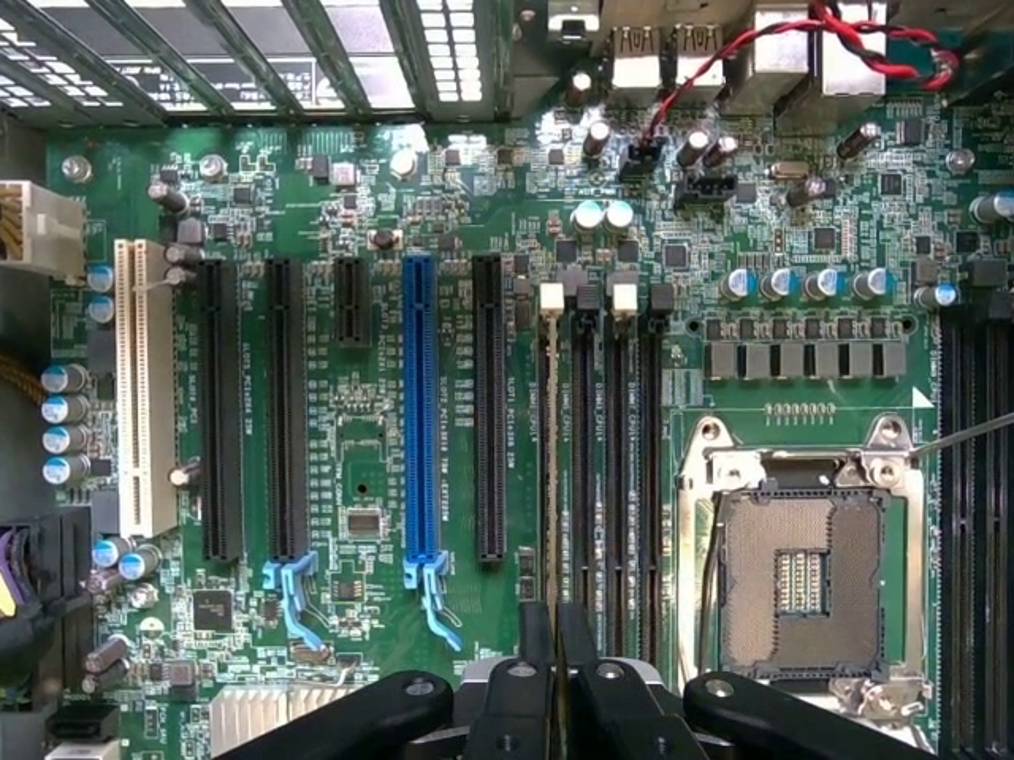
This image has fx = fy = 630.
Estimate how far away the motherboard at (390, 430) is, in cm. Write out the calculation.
Actual size ≈ 27.1 cm
Opposite edges: (48, 438), (937, 419)
Apparent size = √((937 − 48)² + (438 − 419)²) = 889 px
Distance from the camera = focal length × actual size ÷ apparent size = 630 × 27.1 ÷ 889 = 19.2 cm
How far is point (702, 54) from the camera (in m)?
0.17
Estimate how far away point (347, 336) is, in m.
0.19
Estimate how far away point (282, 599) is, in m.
0.19
